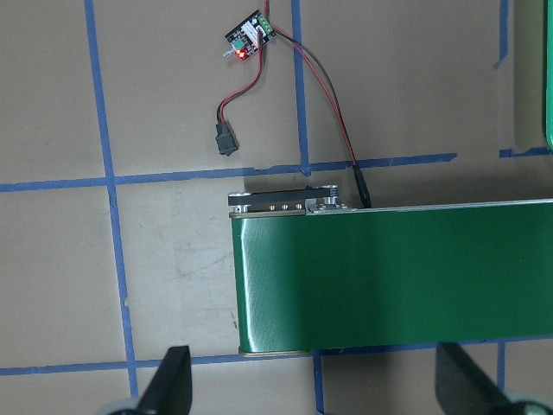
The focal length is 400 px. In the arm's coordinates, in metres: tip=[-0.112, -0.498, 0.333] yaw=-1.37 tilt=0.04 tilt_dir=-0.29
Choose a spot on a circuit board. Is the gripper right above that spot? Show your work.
Circuit board: at (243, 36)
Where the gripper would land: (288, 242)
Offset right in the picture ≈ -0.046 m
Offset up in the picture ≈ 0.233 m
Picture right, in the arm's axes = (cos(yaw), sin(yaw)) = (cos(-1.37), sin(-1.37)) = (0.199, -0.980)
Picture up, in the arm's axes = (-sin(yaw), cos(yaw)) = (0.980, 0.199)
Move = offset right × picture right + offset up × picture up = -0.046 × (0.199, -0.980) + 0.233 × (0.980, 0.199) = (0.219, 0.091) m
Target = tip + move = (-0.112, -0.498) + (0.219, 0.091) = (0.107, -0.407) m
Length of the move = √(0.219² + 0.091²) = 0.237 m
Lined up (within 0.02 m)? 0.237 ≥ 0.02, so no
